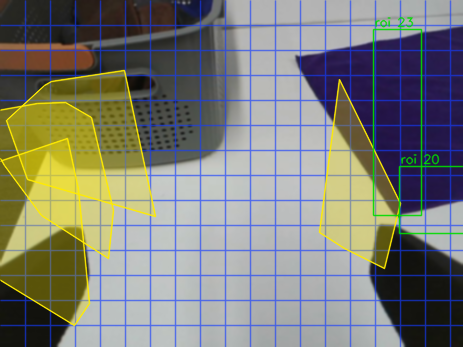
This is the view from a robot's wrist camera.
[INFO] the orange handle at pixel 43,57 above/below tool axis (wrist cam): Up 4.3 centimeters
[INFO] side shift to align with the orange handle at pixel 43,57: Left 15.9 centimeters
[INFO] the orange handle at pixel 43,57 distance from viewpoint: 31.3 centimeters
